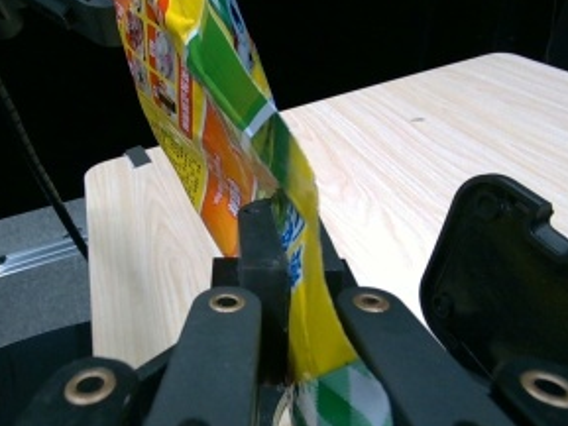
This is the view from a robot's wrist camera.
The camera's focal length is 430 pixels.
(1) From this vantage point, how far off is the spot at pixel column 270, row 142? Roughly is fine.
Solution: The camera is 8 cm from the spot at pixel column 270, row 142.
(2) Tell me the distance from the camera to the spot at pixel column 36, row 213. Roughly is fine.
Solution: The depth is 142 cm.
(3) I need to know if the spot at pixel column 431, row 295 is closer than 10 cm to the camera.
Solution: no
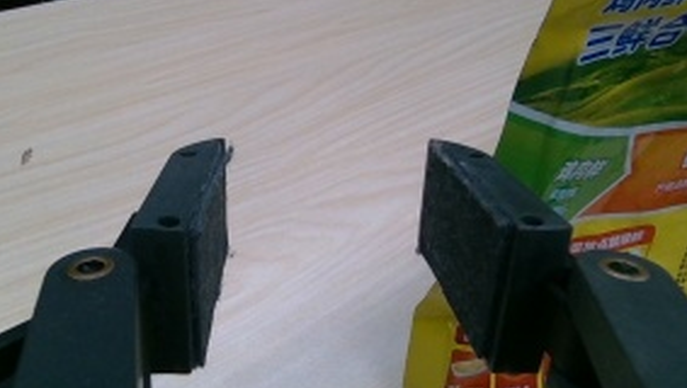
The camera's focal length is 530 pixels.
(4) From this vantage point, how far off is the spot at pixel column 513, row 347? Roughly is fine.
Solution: The camera is 9 cm from the spot at pixel column 513, row 347.
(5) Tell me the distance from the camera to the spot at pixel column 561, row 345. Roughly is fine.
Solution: The depth is 8 cm.
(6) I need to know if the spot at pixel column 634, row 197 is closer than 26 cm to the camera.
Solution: yes
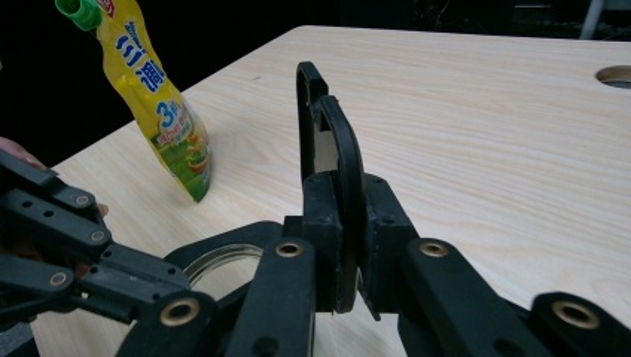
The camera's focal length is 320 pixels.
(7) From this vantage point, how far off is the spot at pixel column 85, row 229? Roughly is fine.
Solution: The camera is 14 cm from the spot at pixel column 85, row 229.
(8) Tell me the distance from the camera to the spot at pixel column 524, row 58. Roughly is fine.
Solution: The depth is 39 cm.
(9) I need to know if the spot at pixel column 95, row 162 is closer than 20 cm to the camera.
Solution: no
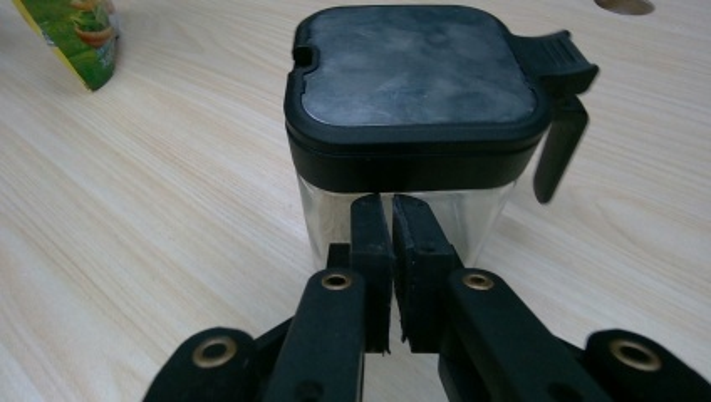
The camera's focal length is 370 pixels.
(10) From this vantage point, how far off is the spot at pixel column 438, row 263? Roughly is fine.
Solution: The camera is 7 cm from the spot at pixel column 438, row 263.
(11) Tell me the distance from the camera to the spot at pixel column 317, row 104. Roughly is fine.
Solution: The depth is 8 cm.
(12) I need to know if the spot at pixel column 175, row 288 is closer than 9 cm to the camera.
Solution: no
